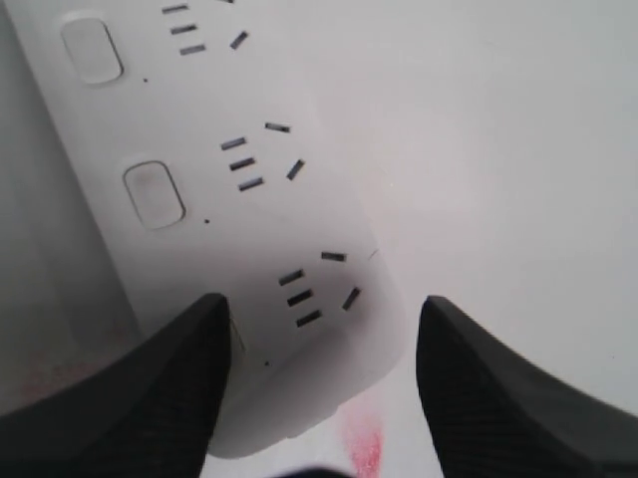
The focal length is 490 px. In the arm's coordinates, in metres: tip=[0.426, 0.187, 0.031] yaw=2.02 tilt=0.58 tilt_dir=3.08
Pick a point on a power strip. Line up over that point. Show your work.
Power strip: at (300, 250)
Going straight down, the gripper lands at: (300, 345)
Gap right in the picture ≈ 0.000 m
Gap up in the picture ≈ 0.027 m
Picture right, in the arm's axes = (cos(yaw), sin(yaw)) = (cos(2.02), sin(2.02)) = (-0.434, 0.901)
Picture up, in the arm's axes = (-sin(yaw), cos(yaw)) = (-0.901, -0.434)
Move = gap right × picture right + gap up × picture up = 0.000 × (-0.434, 0.901) + 0.027 × (-0.901, -0.434) = (-0.024, -0.012) m
New position = tip + move = (0.426, 0.187) + (-0.024, -0.012) = (0.402, 0.175) m
Distance to move = √((-0.024)² + (-0.012)²) = 0.027 m
Lined up to begin with (within 0.02 m)? 0.027 ≥ 0.02, so no
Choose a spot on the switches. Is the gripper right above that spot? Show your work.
Switches: at (155, 194)
Going straight down, the gripper lands at: (300, 345)
Gap right in the picture ≈ -0.042 m
Gap up in the picture ≈ 0.040 m
Picture right, in the arm's axes = (cos(yaw), sin(yaw)) = (cos(2.02), sin(2.02)) = (-0.434, 0.901)
Picture up, in the arm's axes = (-sin(yaw), cos(yaw)) = (-0.901, -0.434)
Move = gap right × picture right + gap up × picture up = -0.042 × (-0.434, 0.901) + 0.040 × (-0.901, -0.434) = (-0.018, -0.055) m
New position = tip + move = (0.426, 0.187) + (-0.018, -0.055) = (0.408, 0.132) m
Distance to move = √((-0.018)² + (-0.055)²) = 0.058 m
Lined up (within 0.02 m)? 0.058 ≥ 0.02, so no
